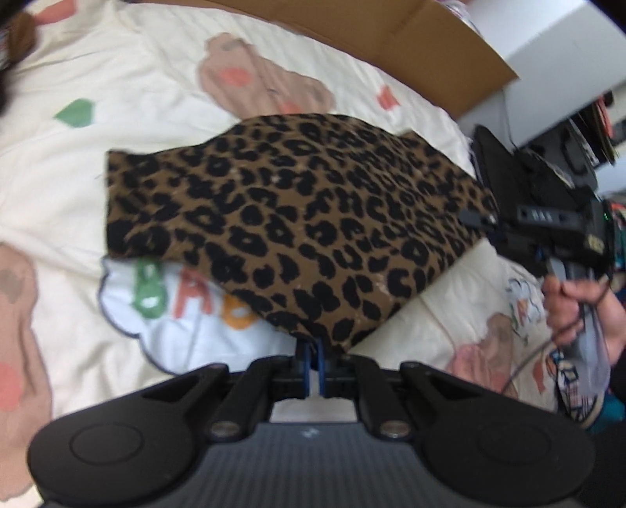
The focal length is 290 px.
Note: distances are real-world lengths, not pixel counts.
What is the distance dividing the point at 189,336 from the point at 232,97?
9.70 inches

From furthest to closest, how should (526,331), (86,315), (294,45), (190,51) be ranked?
1. (526,331)
2. (294,45)
3. (190,51)
4. (86,315)

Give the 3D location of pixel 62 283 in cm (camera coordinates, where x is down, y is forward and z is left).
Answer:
(0.6, 14.6, 17.3)

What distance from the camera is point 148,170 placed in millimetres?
187

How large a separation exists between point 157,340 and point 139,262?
0.180 feet

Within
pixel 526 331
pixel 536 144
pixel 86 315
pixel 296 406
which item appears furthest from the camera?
pixel 536 144

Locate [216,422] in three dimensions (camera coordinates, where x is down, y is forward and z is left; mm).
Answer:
(36, 61, 23)

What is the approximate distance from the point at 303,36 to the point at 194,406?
1.763 ft

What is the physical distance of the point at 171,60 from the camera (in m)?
0.236

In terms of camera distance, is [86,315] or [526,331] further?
[526,331]

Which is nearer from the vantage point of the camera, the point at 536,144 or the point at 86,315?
the point at 86,315

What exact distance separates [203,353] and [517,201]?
0.621 meters

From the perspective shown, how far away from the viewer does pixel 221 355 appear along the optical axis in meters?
0.181

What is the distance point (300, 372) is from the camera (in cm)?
10.2

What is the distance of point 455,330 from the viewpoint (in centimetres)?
31.2

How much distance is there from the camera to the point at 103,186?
0.178m

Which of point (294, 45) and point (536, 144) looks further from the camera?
point (536, 144)

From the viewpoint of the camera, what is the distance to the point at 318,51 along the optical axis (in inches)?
14.60

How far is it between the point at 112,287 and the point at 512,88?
0.721m

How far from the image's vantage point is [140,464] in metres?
0.041

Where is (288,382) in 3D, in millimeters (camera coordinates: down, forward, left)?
(38, 97, 8)

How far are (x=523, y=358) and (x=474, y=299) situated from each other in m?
0.162

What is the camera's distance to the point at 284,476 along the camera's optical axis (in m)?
0.043
